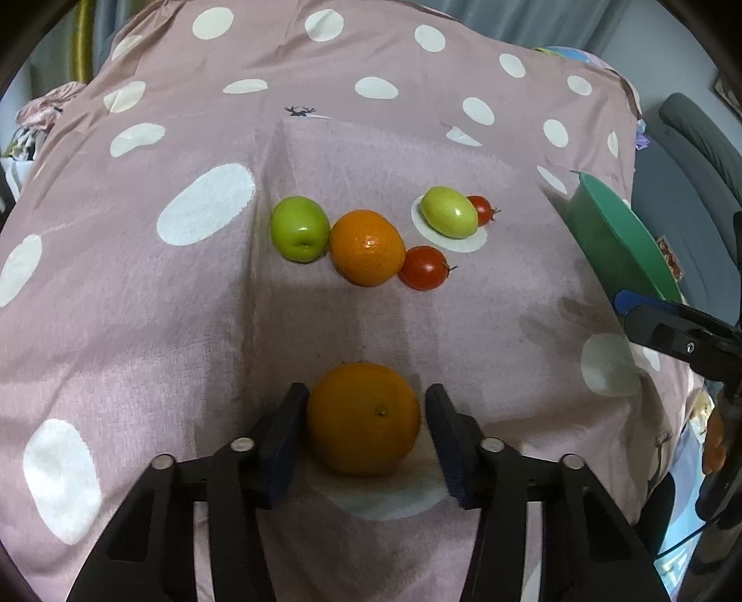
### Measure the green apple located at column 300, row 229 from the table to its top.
2.4 cm

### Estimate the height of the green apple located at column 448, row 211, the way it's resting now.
2.7 cm

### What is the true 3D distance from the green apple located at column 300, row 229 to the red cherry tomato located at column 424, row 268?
7.4 cm

